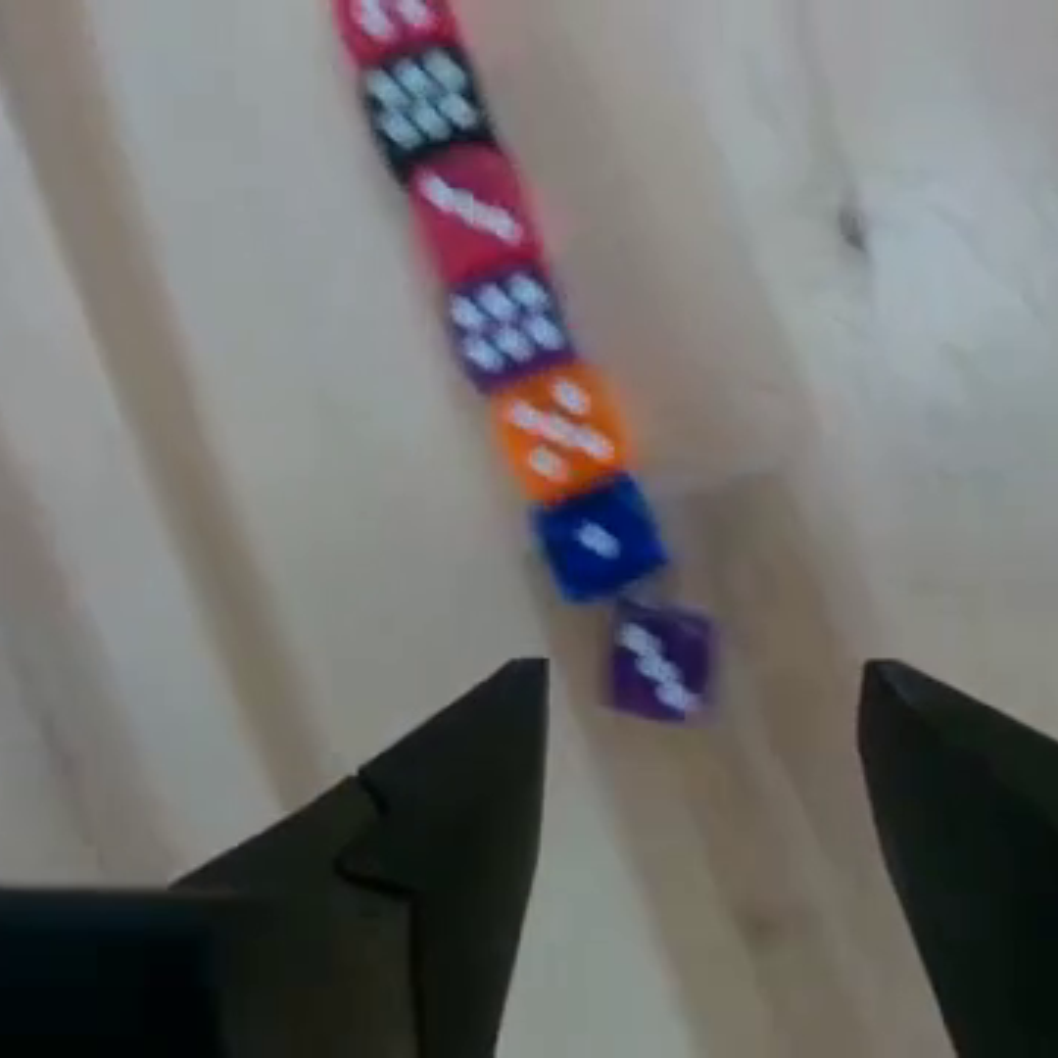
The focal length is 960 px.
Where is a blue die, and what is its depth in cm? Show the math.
Location: (598, 533)
Edges: (551, 562), (651, 520)
Apparent size = √((651 - 551)² + (562 - 520)²) = 108 px
Actual size ≈ 1.3 cm
Depth = focal length × actual size / apparent size = 960 × 1.3 / 108 = 11.6 cm
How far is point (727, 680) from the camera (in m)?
0.128
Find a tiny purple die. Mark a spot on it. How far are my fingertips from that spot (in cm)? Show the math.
Where the fingertips would meet: pixel (712, 694), depth ≈ 10.9 cm
Tiny purple die: pixel (662, 633), depth ≈ 11.8 cm
Ahead = object depth - fingertip depth = 11.8 - 10.9 = 0.9 cm
Right of the fingertips ≈ -0.5 cm
Down from the fingertips ≈ -0.6 cm
Total distance = √(ahead² + right² + down²) = √(0.9² + (-0.5)² + (-0.6)²) = 1.2 cm
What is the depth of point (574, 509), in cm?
11.6
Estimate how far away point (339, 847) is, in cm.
6.3
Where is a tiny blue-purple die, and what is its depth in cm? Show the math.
Location: (506, 321)
Edges: (454, 348), (559, 304)
Apparent size = √((559 - 454)² + (348 - 304)²) = 114 px
Actual size ≈ 1.4 cm
Depth = focal length × actual size / apparent size = 960 × 1.4 / 114 = 11.8 cm
